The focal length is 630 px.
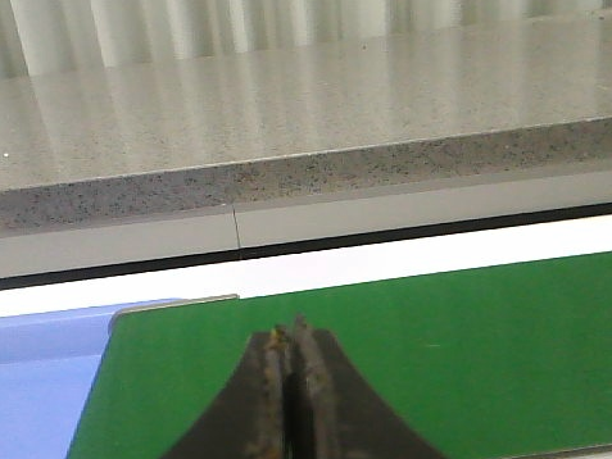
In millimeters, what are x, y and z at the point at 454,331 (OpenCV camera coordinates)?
(76, 52, 325)

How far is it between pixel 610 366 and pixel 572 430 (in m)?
0.049

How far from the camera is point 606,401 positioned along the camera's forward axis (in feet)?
0.893

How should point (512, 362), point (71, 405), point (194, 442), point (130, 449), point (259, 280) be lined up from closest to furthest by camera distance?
point (194, 442)
point (130, 449)
point (512, 362)
point (71, 405)
point (259, 280)

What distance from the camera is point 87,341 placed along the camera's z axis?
0.440 meters

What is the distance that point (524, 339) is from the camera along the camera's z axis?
31.5 centimetres

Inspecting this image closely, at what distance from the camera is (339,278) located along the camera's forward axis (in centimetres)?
51.6

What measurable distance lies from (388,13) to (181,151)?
53.3 centimetres

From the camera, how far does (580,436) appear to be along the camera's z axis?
0.839 ft

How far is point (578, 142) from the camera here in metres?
0.540

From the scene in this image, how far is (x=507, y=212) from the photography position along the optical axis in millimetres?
572

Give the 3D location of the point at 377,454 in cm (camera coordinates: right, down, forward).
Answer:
(0.8, 2.5, 7.2)

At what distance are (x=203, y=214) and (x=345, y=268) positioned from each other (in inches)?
5.16

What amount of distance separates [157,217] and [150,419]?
0.281 m

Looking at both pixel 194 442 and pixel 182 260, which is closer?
pixel 194 442

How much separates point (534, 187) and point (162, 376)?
1.259 feet

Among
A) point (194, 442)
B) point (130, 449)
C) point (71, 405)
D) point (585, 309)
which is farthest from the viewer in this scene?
point (71, 405)

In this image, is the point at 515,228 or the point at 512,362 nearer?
the point at 512,362

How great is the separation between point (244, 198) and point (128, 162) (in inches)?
4.23

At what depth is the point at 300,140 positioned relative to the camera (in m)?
0.560

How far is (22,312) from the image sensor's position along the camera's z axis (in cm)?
51.1

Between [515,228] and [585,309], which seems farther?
[515,228]

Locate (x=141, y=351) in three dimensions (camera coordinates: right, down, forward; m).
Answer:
(-0.086, 0.064, 0.330)
